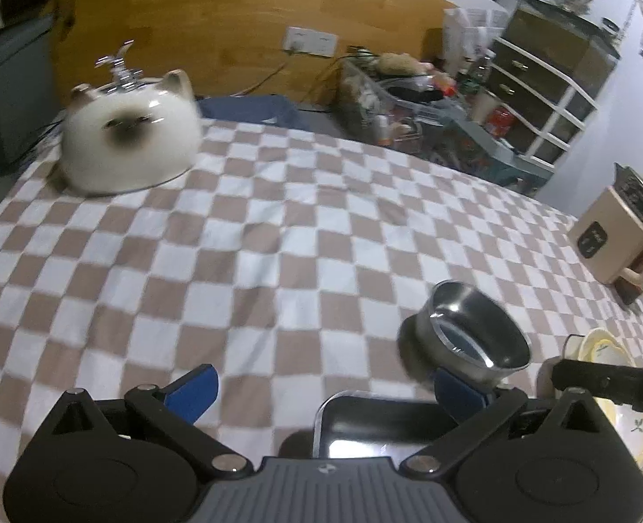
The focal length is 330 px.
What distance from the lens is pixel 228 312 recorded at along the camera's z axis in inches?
9.87

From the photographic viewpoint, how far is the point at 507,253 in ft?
1.37

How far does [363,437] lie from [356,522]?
186 millimetres

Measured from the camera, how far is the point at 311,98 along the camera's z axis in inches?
42.14

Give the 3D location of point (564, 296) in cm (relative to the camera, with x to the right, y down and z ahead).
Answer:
(36.8, 4.3, 39.7)

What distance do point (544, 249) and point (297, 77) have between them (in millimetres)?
927

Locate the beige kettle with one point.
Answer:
[613, 237]

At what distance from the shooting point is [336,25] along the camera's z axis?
0.88 meters

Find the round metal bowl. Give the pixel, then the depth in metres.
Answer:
(477, 339), 0.288 metres

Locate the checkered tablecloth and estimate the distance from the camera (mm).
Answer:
(248, 255), 293 mm

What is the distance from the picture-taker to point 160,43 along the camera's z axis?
2.510 feet

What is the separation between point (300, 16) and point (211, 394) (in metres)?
1.10

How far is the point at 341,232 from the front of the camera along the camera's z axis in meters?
0.35

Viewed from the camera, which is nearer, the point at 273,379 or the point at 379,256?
the point at 273,379

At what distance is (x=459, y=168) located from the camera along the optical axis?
2.900 feet

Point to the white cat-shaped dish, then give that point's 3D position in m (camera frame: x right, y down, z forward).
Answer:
[128,144], at (-0.191, -0.121, 0.274)

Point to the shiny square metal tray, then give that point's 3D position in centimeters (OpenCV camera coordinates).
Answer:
(371, 427), at (3.4, 11.2, 20.1)

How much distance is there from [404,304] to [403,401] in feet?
0.42

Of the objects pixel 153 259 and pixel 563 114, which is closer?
pixel 153 259

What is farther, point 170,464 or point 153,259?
point 153,259

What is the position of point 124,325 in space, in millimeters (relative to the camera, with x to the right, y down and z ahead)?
(-153, 46, 217)

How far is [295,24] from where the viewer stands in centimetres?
85.0
